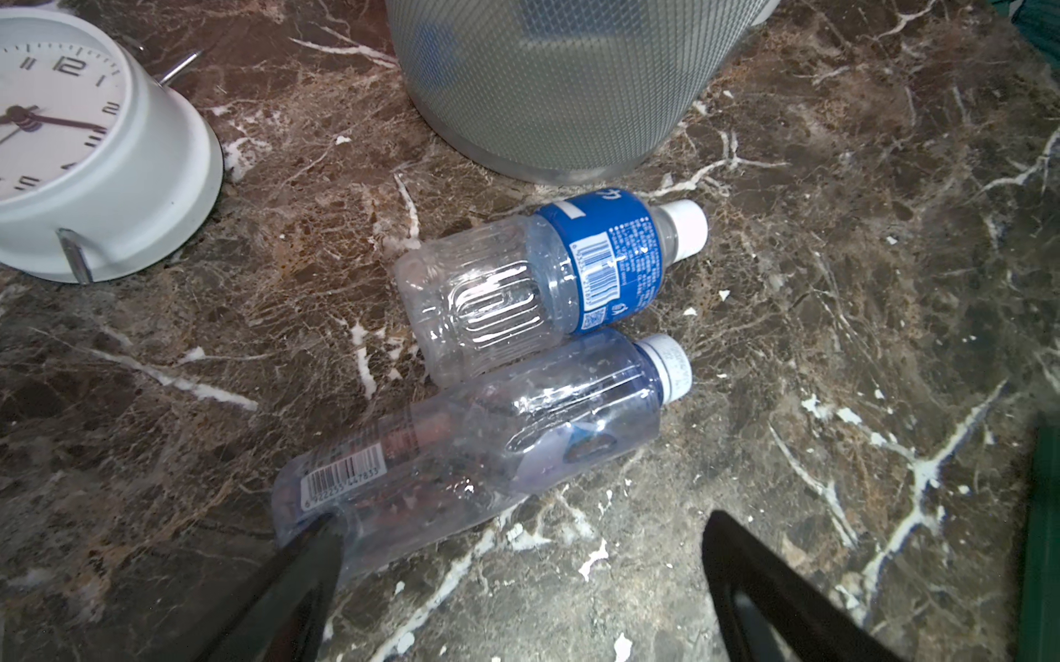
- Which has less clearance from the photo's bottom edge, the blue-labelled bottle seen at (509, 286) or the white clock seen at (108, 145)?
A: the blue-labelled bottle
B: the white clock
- A
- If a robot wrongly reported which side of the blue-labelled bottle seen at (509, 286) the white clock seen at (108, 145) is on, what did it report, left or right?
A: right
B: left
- A
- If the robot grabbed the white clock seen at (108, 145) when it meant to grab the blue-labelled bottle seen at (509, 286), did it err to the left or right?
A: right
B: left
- B
